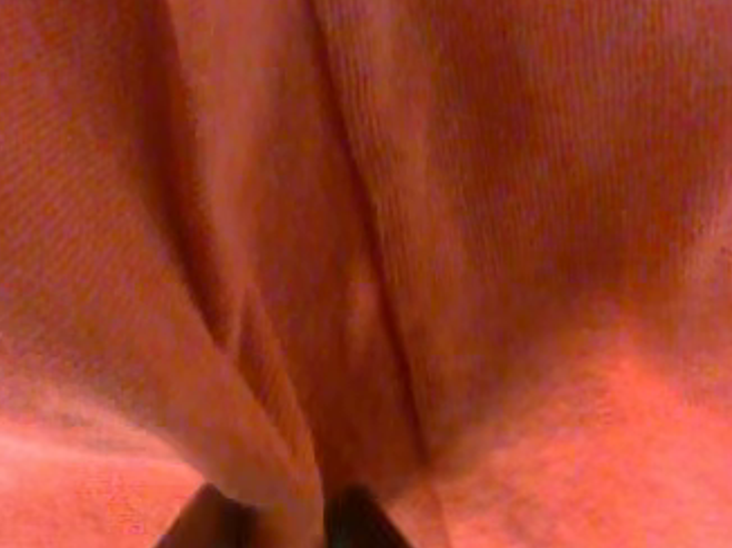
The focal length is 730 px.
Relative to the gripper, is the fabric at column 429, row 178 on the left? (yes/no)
no
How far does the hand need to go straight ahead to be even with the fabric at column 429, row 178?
0.5 in
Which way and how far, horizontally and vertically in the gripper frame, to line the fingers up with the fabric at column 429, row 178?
right by 0.7 in; up by 1.7 in
